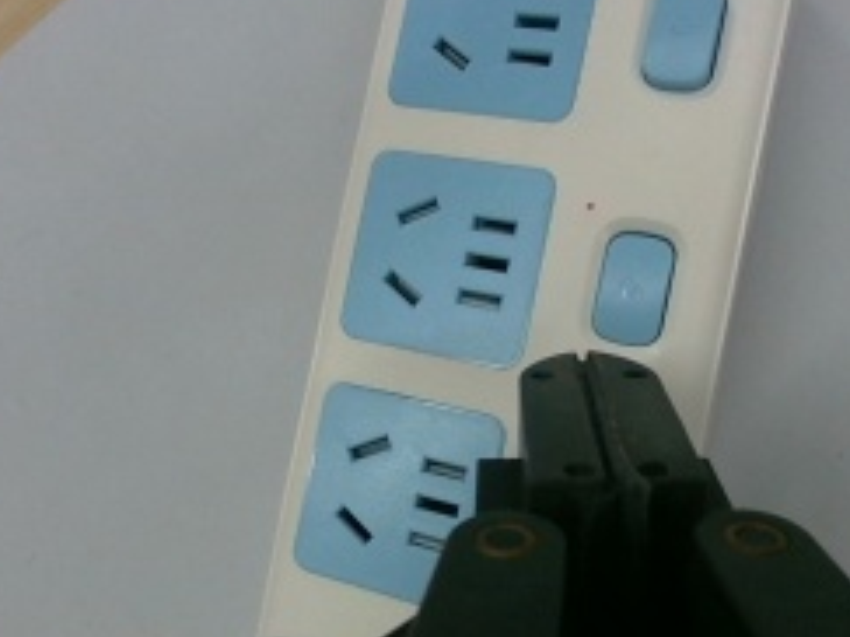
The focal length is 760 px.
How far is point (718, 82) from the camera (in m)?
0.122
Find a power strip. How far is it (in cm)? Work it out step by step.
Pixel: (550, 204)
Edge pixels: (336, 254), (727, 332)
Size in the image = √((727 − 336)² + (332 − 254)²) = 399 px
Real size ≈ 7.0 cm
Distance from the camera = focal length × real size ÷ size in the image = 760 × 7.0 ÷ 399 = 13.3 cm
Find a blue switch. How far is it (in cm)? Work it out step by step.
Pixel: (638, 274)
Edge pixels: (623, 344), (644, 234)
Size in the image = √((644 − 623)² + (344 − 234)²) = 112 px
Real size ≈ 1.8 cm
Distance from the camera = focal length × real size ÷ size in the image = 760 × 1.8 ÷ 112 = 12.2 cm
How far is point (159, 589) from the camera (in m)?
0.176
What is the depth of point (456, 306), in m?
0.130
